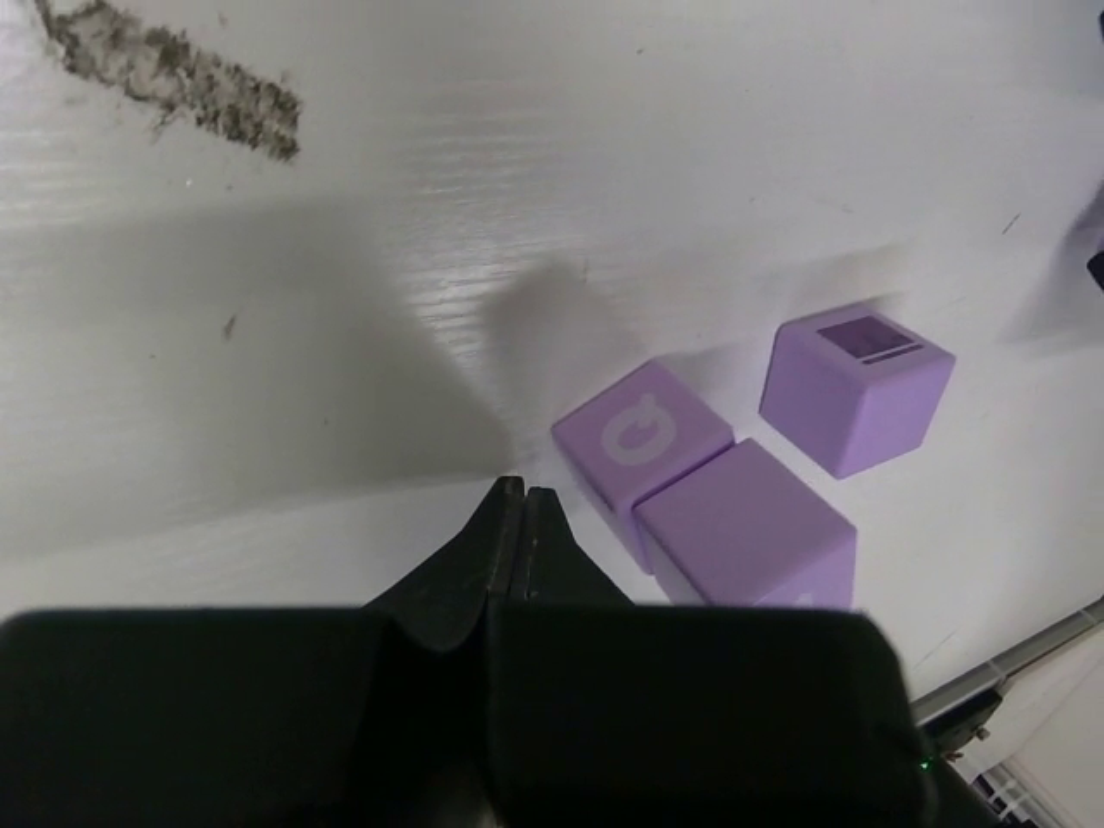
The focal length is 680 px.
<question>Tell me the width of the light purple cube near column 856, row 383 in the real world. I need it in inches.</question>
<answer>1.7</answer>
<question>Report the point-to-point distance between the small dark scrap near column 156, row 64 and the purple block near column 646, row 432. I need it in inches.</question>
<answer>4.1</answer>
